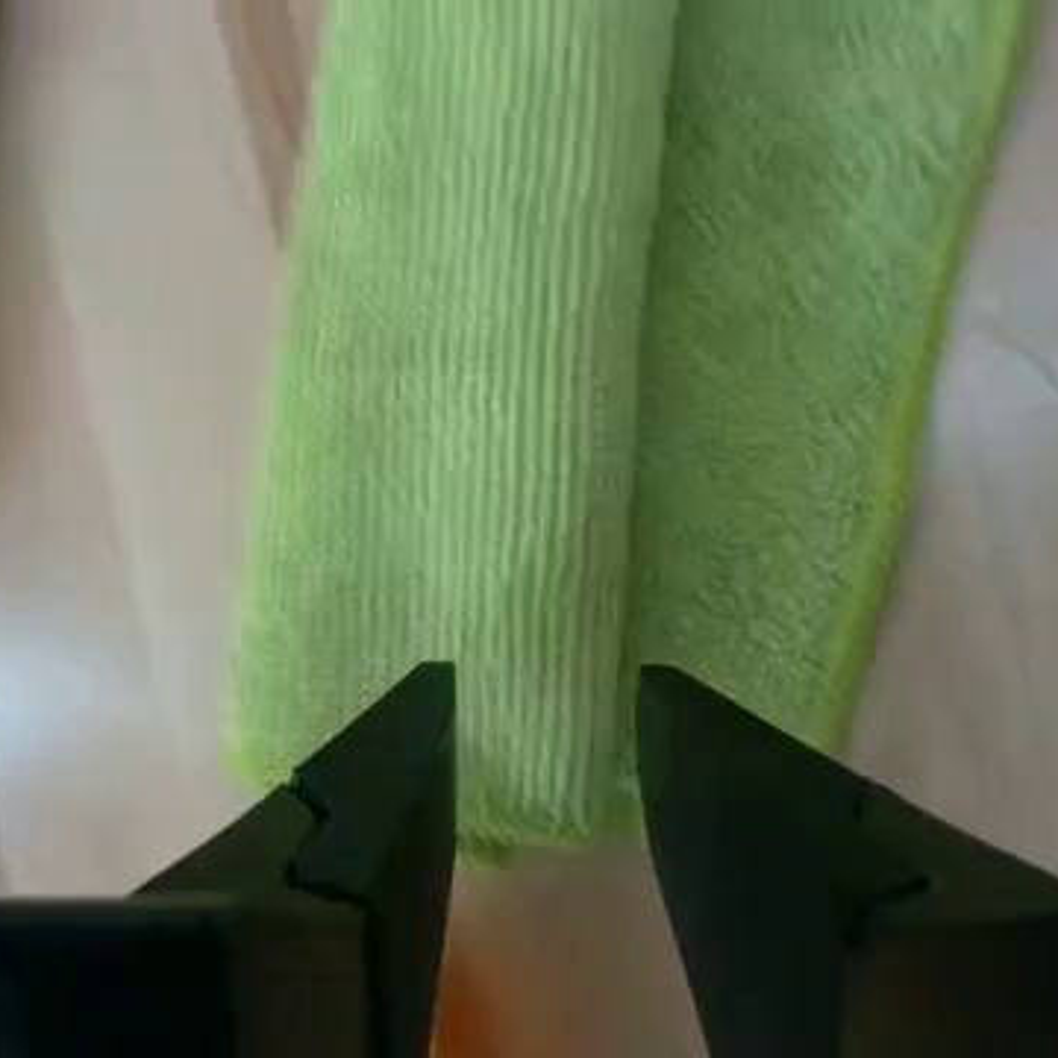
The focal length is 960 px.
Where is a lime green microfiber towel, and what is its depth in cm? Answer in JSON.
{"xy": [639, 204], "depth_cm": 11.8}
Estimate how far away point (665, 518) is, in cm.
12.7
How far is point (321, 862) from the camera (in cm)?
6.2
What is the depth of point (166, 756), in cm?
16.1
